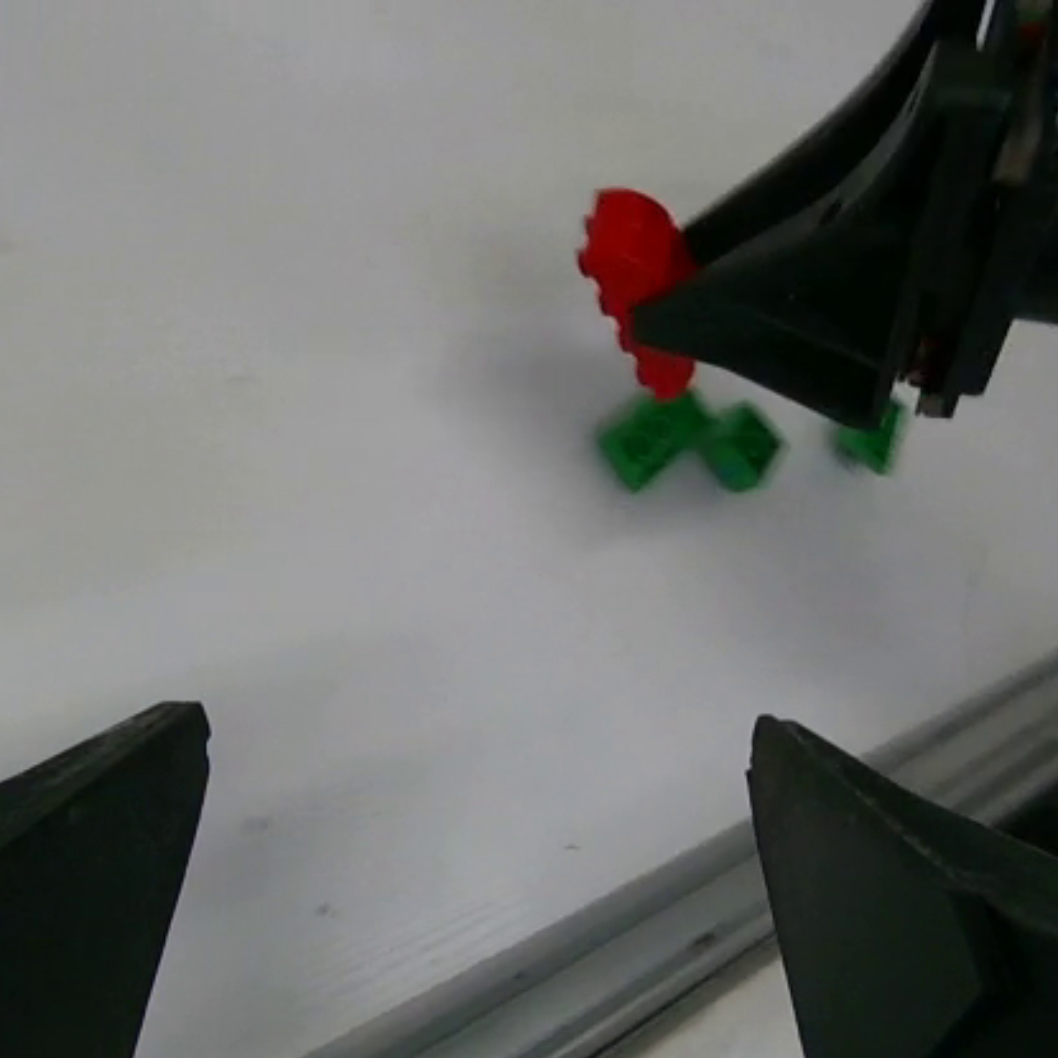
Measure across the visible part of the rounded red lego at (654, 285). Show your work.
Real size ≈ 3.1 cm
Edges: (605, 311), (695, 264)
Apparent size = sqrt((695 - 605)^2 + (311 - 264)^2) = 102 px
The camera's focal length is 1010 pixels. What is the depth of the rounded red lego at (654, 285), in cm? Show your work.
Distance = focal length * real size / apparent size = 1010 * 3.1 / 102 = 30.7 cm
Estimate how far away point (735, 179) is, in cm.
53.9
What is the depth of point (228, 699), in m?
0.348
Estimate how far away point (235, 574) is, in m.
0.355
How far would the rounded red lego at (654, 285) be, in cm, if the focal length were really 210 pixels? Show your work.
Distance = focal length * real size / apparent size = 210 * 3.1 / 102 = 6.4 cm
